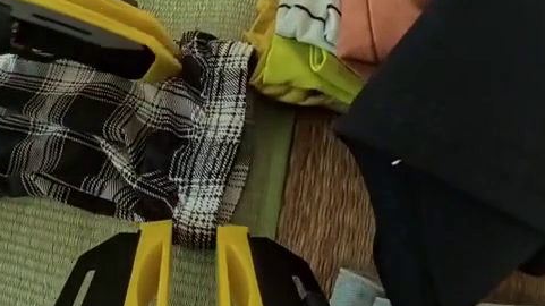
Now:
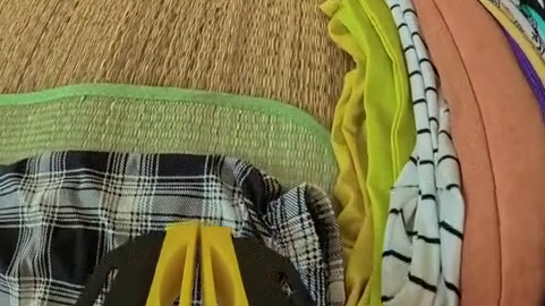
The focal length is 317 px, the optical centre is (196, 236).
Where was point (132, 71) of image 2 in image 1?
out of view
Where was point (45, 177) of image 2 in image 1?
hidden
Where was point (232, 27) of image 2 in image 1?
out of view
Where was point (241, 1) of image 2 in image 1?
out of view
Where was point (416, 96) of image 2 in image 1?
out of view
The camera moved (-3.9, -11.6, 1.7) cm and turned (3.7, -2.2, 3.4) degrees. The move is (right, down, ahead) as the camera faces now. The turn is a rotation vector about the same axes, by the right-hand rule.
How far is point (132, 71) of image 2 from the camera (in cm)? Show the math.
Same point in image 1: out of view, so can't triangulate
Estimated depth ≈ 21.2 cm
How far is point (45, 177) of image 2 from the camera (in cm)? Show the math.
Same point in image 1: hidden, so can't triangulate
Estimated depth ≈ 19.3 cm
